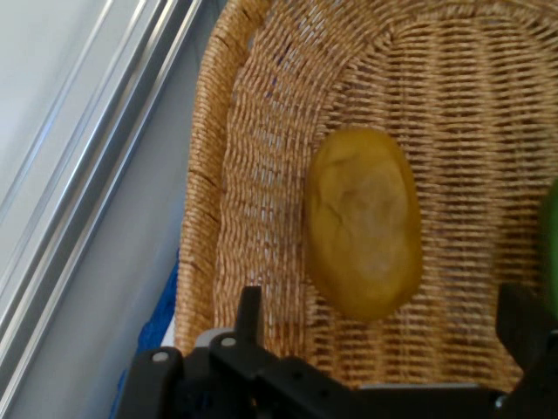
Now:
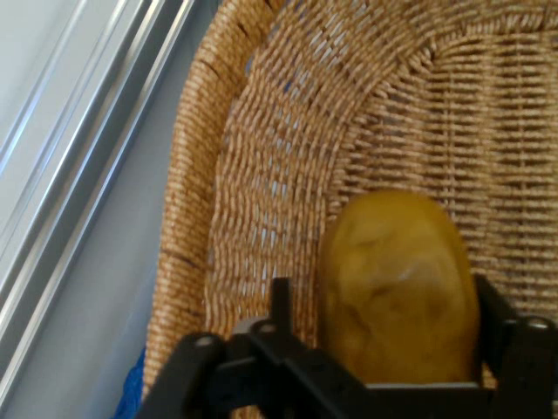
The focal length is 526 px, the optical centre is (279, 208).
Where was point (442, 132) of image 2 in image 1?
[399, 94]
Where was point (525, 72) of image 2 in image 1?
[461, 48]
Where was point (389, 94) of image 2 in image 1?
[358, 67]
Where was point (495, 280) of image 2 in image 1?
[438, 201]
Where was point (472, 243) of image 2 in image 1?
[420, 175]
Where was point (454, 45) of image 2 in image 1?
[407, 29]
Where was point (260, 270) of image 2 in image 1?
[260, 198]
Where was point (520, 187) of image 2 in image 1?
[456, 132]
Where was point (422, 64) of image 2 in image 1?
[384, 43]
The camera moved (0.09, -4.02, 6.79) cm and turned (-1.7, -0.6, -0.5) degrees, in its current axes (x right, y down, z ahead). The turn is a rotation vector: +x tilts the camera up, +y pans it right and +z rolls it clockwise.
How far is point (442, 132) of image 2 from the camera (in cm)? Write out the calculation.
Match in image 1: (399, 94)
Lens distortion: small
Corrected for the turn = (399, 94) rotated by (1.7, 0.6, 0.5) degrees = (407, 78)
Disparity in y = 78 − 132 = -54 px
Pixels from centre = 78 − 208 = -130 px
Depth = (focal length × move down − pixels from centre × move ahead) / disparity = (526 × (-4.02) − (-130) × 6.79) / (-54) = (-2114.52 − (-882.7)) / (-54) = -1231.82 / (-54) = 22.8 cm
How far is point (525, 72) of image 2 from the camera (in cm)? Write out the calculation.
Match in image 1: (461, 48)
Lens distortion: small
Corrected for the turn = (461, 48) rotated by (1.7, 0.6, 0.5) degrees = (470, 32)
Disparity in x = 470 − 525 = -55 px
Pixels from centre = 470 − 279 = 191 px
Depth = (focal length × move right − pixels from centre × move ahead) / disparity = (526 × 0.09 − 191 × 6.79) / (-55) = (47.34 − 1296.89) / (-55) = -1249.55 / (-55) = 22.7 cm
